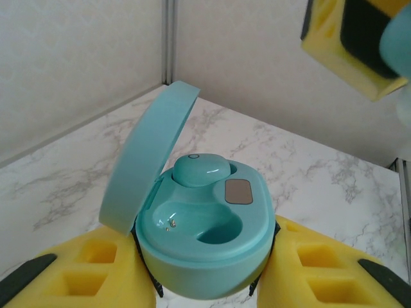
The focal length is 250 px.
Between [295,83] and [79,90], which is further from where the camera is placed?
[295,83]

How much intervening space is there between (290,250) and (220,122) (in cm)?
64.1

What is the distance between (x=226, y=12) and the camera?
2.265 ft

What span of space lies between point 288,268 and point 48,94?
61.8 cm

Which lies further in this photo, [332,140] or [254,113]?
[254,113]

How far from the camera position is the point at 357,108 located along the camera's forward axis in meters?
0.646

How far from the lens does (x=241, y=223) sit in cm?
6.7

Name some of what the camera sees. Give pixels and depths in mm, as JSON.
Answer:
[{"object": "open teal case", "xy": [205, 253], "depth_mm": 56}, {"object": "lid", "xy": [151, 167], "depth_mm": 58}]

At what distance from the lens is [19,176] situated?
466 millimetres

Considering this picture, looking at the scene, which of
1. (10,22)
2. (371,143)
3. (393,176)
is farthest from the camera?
(371,143)

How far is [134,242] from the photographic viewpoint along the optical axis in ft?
0.218

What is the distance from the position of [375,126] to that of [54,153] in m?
0.772

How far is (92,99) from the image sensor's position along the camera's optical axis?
0.654 metres

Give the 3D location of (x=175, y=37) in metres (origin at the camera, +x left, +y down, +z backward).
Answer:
(0.092, -0.374, -0.805)

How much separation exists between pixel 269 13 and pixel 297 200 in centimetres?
47.1

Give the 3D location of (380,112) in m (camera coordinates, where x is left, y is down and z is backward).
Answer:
(-0.442, -0.103, -0.625)

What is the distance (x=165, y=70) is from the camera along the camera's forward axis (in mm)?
871

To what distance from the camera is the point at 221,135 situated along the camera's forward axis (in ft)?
2.115
